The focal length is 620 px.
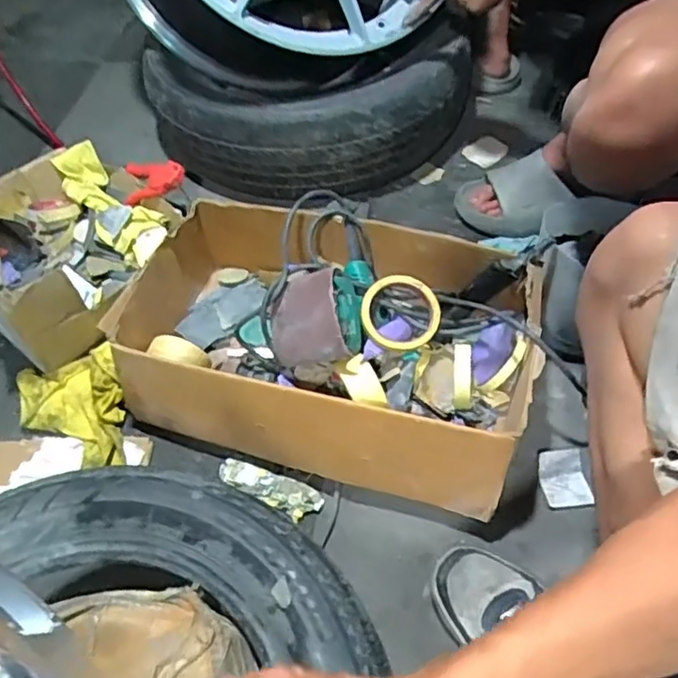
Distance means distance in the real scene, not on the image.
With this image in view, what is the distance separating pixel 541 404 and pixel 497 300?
146 mm

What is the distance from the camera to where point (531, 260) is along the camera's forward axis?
741 mm

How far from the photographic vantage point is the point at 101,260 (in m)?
0.96

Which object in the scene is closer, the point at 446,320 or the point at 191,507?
the point at 191,507

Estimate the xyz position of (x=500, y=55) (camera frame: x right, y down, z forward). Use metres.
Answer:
(0.296, -0.521, 1.144)

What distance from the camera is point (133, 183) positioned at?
101.8cm

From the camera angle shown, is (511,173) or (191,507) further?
(511,173)

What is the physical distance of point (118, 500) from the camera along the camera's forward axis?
1.982 ft

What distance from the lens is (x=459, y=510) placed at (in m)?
0.69

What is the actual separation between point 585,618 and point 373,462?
376mm

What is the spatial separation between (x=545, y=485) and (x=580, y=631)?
43.6cm

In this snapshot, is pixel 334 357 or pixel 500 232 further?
pixel 500 232

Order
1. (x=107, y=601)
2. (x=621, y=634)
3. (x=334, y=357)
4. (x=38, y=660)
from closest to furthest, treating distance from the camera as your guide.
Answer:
(x=621, y=634), (x=38, y=660), (x=107, y=601), (x=334, y=357)

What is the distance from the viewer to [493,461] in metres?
0.64

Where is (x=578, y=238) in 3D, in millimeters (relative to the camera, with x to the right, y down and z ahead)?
(319, -134, 826)

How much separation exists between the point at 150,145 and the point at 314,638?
37.77 inches

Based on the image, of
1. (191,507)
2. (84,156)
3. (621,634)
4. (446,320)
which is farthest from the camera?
(84,156)

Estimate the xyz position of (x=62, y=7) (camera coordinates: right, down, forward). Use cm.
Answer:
(-65.8, -78.9, 147.9)

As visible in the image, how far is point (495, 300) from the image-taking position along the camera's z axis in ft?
2.62

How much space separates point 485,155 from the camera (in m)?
1.10

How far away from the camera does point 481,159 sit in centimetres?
110.5

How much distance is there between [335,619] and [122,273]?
617mm
